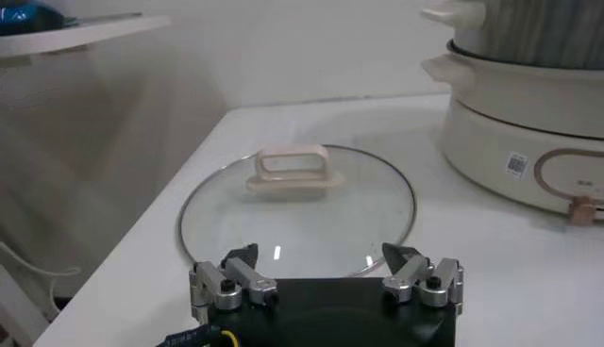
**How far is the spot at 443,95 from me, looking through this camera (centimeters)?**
66.2 centimeters

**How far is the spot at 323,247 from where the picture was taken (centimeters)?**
31.6 centimeters

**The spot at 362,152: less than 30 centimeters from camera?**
no

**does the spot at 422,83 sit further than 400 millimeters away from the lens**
yes

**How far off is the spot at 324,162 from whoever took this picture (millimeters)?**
354 millimeters

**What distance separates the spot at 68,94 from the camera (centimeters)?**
73.8 centimeters

